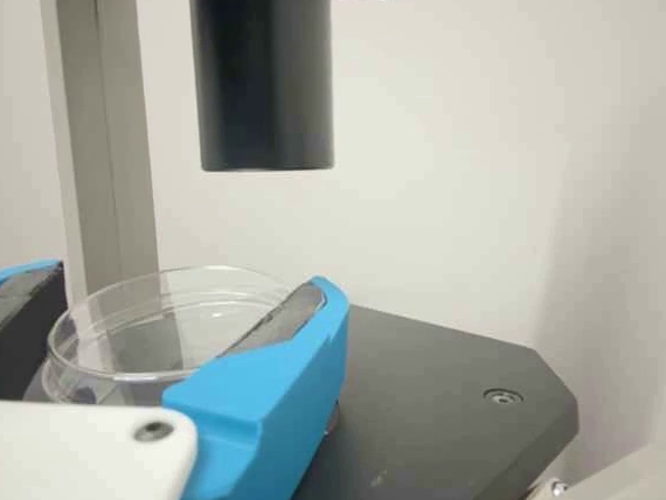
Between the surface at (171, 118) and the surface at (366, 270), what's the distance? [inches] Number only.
11.4
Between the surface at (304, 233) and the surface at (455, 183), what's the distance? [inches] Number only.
6.8
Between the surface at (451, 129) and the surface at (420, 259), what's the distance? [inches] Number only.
4.8
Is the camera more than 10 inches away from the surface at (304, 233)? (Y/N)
Y
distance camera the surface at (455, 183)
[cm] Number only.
43.8
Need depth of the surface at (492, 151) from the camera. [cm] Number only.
41.5
